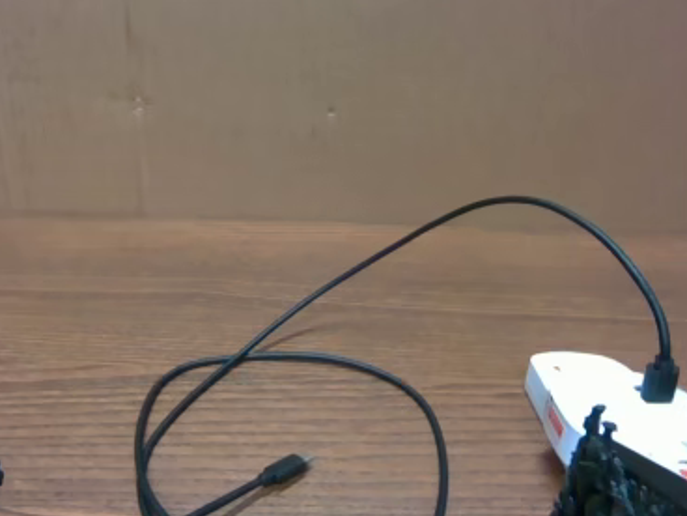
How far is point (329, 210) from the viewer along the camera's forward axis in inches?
24.87

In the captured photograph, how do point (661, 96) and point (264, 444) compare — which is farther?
point (661, 96)

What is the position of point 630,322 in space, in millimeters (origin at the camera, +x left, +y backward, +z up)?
(-219, -495, -49)

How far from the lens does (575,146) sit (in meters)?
0.61

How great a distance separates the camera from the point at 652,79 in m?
0.58

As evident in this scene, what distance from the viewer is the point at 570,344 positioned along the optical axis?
461 mm

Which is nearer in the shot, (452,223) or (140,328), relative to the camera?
(140,328)

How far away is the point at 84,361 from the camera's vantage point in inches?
15.90

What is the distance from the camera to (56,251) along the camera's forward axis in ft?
1.79

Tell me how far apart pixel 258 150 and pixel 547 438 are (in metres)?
0.37

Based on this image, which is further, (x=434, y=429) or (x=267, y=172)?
(x=267, y=172)

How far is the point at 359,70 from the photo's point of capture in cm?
57.1

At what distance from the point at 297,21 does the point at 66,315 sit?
0.33 metres

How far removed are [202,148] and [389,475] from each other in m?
0.39

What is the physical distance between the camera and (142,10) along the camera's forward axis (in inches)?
21.23

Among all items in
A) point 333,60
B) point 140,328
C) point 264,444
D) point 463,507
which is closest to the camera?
point 463,507

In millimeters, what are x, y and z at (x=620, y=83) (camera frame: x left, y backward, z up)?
(-254, -585, 162)

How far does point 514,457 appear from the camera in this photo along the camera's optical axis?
14.09 inches

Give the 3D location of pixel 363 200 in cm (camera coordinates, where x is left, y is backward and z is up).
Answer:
(-1.8, -62.9, 5.9)

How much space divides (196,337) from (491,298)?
0.24 meters

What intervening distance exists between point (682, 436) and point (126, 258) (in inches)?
17.14

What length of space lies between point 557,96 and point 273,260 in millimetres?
307

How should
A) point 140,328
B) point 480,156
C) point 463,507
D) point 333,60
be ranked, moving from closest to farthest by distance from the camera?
point 463,507, point 140,328, point 333,60, point 480,156
